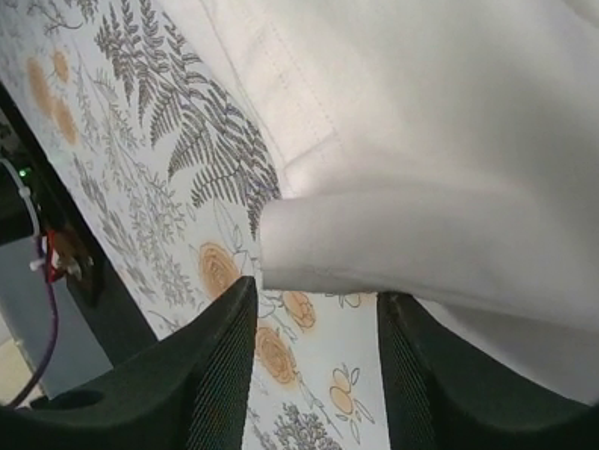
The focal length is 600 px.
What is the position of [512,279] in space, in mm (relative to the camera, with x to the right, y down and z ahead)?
(43, 11, 118)

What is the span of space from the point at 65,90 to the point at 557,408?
0.347 m

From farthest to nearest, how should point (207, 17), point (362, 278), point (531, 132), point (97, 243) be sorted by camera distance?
1. point (97, 243)
2. point (207, 17)
3. point (362, 278)
4. point (531, 132)

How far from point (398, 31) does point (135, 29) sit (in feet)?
0.555

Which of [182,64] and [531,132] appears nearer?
[531,132]

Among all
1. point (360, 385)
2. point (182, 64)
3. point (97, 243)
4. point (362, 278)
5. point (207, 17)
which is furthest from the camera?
point (97, 243)

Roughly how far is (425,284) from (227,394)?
4.9 cm

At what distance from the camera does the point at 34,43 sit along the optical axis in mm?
373

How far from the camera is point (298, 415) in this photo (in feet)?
0.854

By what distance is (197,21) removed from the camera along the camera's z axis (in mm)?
193

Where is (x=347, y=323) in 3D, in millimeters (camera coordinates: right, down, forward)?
(17, 34, 209)

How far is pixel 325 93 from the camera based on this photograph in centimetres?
15.5

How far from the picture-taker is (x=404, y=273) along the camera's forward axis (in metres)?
0.129

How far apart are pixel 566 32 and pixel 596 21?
1.4 centimetres

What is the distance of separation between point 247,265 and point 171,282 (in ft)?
0.285

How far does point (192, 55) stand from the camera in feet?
0.750

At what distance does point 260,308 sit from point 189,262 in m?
0.059

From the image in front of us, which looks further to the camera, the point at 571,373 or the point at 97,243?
the point at 97,243

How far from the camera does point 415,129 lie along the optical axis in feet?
0.439

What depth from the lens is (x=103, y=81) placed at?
0.305 m

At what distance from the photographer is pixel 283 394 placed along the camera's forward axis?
26.5 centimetres

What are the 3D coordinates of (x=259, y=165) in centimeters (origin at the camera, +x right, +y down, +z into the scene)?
(-1.5, -2.2, 21.9)
